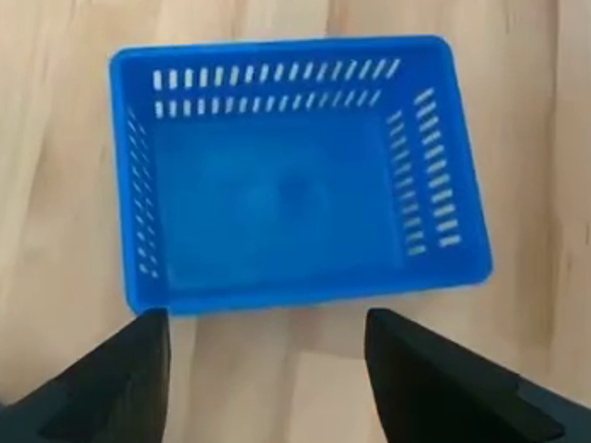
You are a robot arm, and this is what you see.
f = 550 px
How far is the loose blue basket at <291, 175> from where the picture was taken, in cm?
29
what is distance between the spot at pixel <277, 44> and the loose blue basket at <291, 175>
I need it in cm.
7
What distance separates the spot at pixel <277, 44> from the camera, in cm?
24
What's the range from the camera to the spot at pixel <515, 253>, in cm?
31
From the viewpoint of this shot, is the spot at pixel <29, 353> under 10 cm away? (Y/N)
N
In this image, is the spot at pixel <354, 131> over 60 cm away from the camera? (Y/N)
N
